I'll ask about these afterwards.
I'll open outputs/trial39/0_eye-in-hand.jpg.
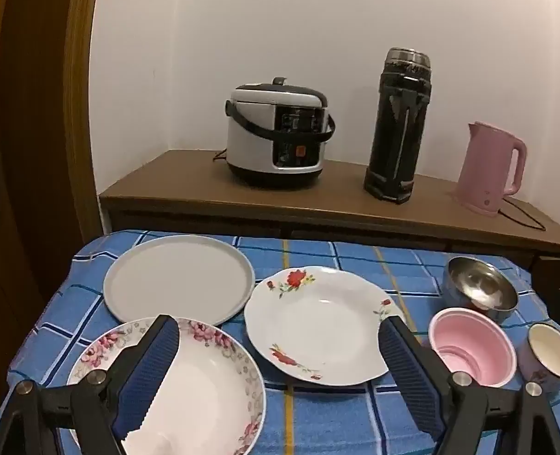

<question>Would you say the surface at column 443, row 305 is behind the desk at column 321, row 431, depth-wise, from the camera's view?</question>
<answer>Yes</answer>
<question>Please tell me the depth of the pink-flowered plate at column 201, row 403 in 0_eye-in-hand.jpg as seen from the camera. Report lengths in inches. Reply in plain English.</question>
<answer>The camera sees the pink-flowered plate at column 201, row 403 in 0_eye-in-hand.jpg at a depth of 8.1 inches.</answer>
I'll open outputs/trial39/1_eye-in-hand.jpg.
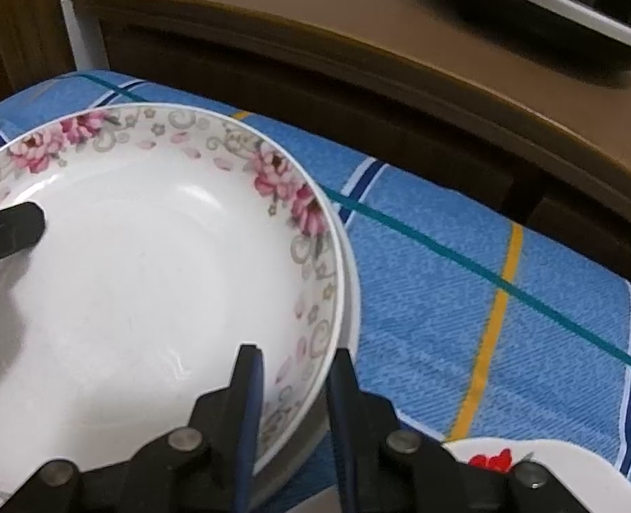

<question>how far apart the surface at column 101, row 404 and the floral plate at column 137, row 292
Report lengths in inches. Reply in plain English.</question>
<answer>The estimated distance from the floral plate at column 137, row 292 to the surface at column 101, row 404 is 1.8 inches.</answer>
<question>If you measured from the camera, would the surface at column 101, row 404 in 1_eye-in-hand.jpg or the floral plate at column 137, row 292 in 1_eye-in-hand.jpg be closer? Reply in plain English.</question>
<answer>When the surface at column 101, row 404 in 1_eye-in-hand.jpg and the floral plate at column 137, row 292 in 1_eye-in-hand.jpg are compared by distance to the camera, the closer is the surface at column 101, row 404 in 1_eye-in-hand.jpg.</answer>
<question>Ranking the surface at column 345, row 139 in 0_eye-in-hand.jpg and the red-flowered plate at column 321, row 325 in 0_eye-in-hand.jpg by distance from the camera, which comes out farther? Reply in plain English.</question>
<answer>Of the surface at column 345, row 139 in 0_eye-in-hand.jpg and the red-flowered plate at column 321, row 325 in 0_eye-in-hand.jpg, the one with the larger depth is the surface at column 345, row 139 in 0_eye-in-hand.jpg.</answer>
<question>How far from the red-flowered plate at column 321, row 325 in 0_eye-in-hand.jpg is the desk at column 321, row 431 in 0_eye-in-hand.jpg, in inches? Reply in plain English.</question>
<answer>The distance separating the desk at column 321, row 431 in 0_eye-in-hand.jpg and the red-flowered plate at column 321, row 325 in 0_eye-in-hand.jpg is roughly 5.1 inches.</answer>
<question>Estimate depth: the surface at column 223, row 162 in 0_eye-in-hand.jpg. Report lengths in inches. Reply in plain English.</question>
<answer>Along the camera's viewing axis, the surface at column 223, row 162 in 0_eye-in-hand.jpg is 28.2 inches out.</answer>
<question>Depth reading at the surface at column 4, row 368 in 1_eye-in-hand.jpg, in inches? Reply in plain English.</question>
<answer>From the look of it, the surface at column 4, row 368 in 1_eye-in-hand.jpg is 5.0 inches from the camera.</answer>
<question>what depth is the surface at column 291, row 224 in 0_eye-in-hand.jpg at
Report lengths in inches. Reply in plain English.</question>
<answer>The range from the camera to the surface at column 291, row 224 in 0_eye-in-hand.jpg is 20.1 inches.</answer>
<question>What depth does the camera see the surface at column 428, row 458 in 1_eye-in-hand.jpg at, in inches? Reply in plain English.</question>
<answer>Seen from the camera, the surface at column 428, row 458 in 1_eye-in-hand.jpg lies at a depth of 2.8 inches.</answer>
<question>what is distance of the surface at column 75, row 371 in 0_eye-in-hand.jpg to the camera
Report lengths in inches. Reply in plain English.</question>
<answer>The camera is separated from the surface at column 75, row 371 in 0_eye-in-hand.jpg by 7.0 inches.</answer>
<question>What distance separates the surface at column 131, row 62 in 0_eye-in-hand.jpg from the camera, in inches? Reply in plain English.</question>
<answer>The distance from the camera to the surface at column 131, row 62 in 0_eye-in-hand.jpg is 19.1 inches.</answer>
